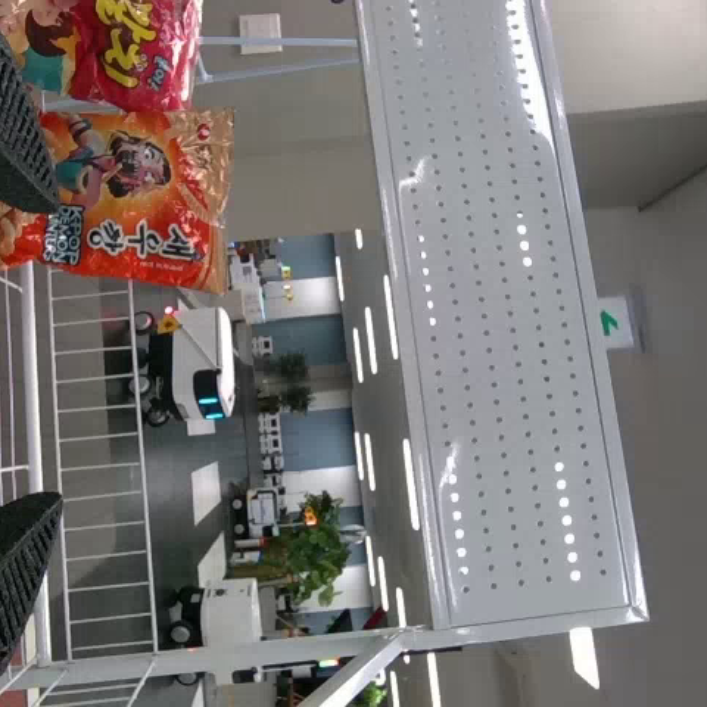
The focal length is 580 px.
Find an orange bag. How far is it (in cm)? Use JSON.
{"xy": [142, 205], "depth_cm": 48.6}
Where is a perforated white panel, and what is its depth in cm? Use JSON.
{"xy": [497, 340], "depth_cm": 53.3}
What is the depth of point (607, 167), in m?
1.945
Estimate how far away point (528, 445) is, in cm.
52.1
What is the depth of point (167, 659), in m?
0.494
